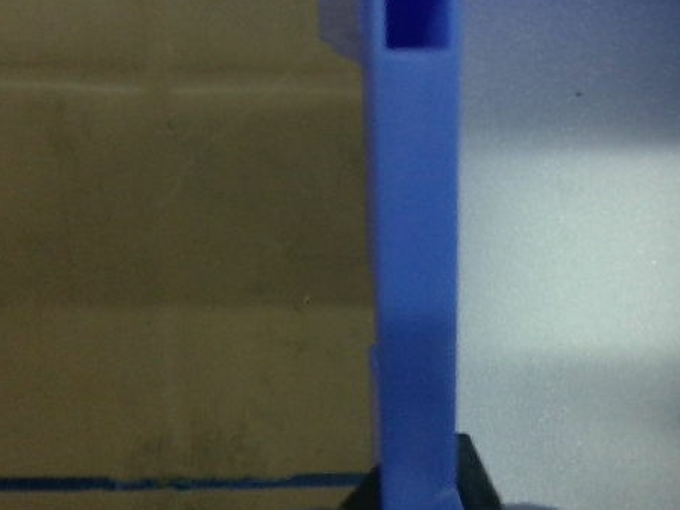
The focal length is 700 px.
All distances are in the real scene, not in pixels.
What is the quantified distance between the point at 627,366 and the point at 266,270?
209mm

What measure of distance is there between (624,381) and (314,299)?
197mm

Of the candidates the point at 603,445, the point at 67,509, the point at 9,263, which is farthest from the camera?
the point at 67,509

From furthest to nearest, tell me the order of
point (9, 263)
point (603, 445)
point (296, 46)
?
1. point (9, 263)
2. point (296, 46)
3. point (603, 445)

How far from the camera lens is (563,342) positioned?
0.215m

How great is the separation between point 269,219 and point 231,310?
0.184 feet

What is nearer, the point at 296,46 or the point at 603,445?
the point at 603,445

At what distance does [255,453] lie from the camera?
41.8 centimetres

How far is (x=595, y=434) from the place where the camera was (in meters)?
0.223

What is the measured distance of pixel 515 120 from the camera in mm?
197

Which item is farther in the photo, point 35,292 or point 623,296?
point 35,292

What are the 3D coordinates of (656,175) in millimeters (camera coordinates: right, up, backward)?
(92, 23, -199)

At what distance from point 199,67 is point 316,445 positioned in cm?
22.3

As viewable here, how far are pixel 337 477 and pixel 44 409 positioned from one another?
0.171 m

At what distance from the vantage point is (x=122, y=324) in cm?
38.7

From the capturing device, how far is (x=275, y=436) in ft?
1.359

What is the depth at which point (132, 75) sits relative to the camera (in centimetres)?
34.1

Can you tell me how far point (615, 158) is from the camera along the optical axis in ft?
0.651

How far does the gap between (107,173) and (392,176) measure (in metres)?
0.302

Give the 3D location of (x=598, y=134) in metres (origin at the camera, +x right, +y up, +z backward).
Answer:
(0.074, 0.035, -0.197)

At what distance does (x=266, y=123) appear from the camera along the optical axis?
1.150 ft

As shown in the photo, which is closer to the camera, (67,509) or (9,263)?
(9,263)

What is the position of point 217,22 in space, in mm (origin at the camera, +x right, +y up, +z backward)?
(-58, 111, -333)
